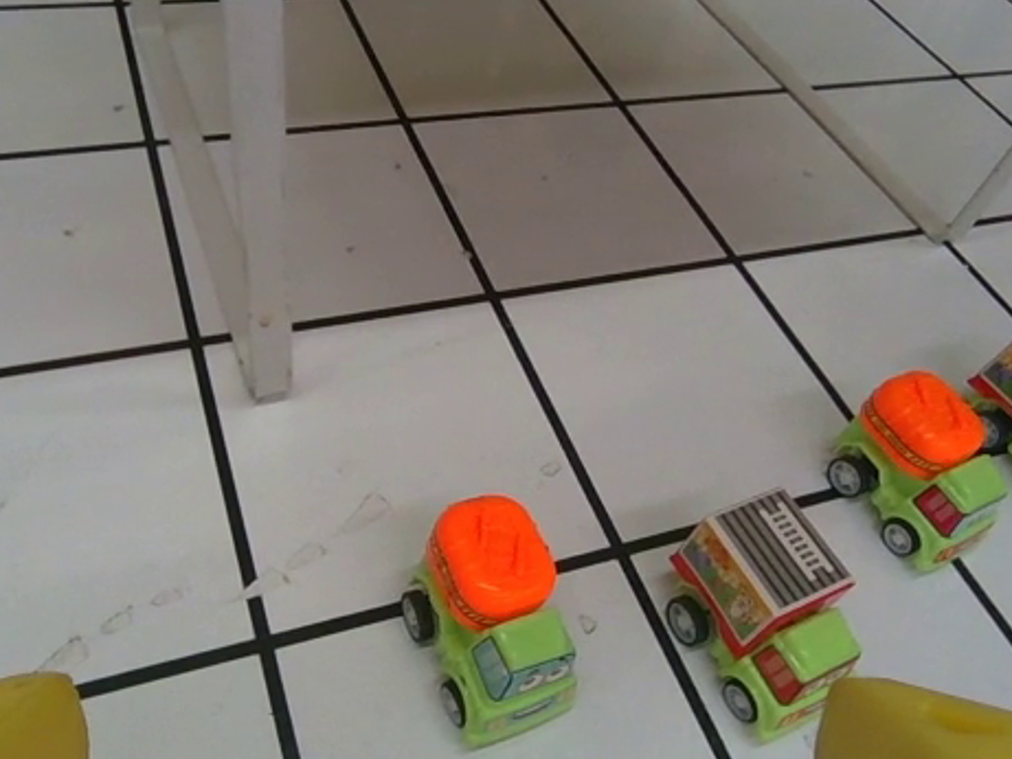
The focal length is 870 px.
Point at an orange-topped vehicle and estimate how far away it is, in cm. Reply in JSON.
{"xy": [909, 450], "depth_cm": 24.3}
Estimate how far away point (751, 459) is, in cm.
27.0
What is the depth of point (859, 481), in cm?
25.8
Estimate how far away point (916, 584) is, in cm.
25.0
